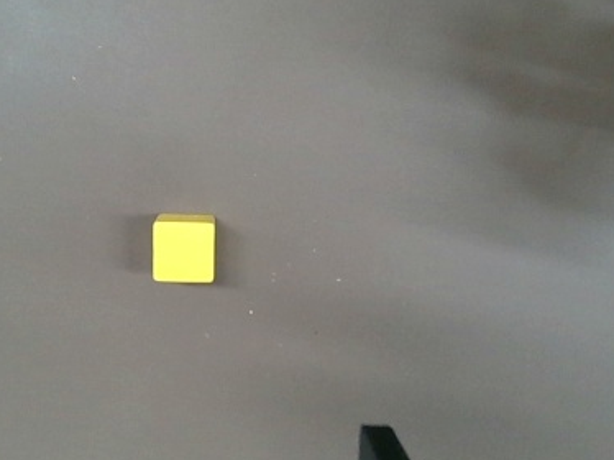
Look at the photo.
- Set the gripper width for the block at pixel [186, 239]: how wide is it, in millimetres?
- 48 millimetres.
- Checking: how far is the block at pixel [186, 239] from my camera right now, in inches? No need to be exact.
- 20 inches.
